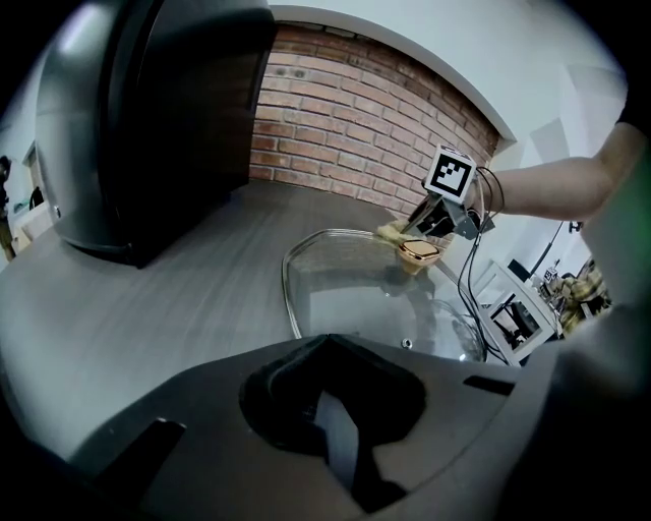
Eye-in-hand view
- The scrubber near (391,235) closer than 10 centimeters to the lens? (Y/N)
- N
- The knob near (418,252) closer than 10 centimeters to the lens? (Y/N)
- N
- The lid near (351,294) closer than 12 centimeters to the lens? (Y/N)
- N
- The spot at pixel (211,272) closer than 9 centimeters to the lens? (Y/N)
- N
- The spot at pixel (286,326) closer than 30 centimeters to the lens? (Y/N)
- Y
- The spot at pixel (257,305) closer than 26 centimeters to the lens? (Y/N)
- Y
